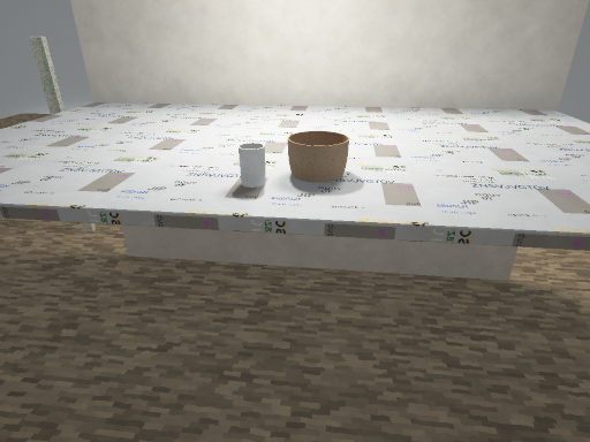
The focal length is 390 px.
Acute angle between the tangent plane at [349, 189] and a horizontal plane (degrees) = 0
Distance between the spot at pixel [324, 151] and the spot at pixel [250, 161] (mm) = 142
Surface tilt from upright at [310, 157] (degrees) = 2
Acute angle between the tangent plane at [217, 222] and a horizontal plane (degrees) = 90
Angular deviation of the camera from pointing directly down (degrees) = 64
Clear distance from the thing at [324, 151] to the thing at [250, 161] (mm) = 54
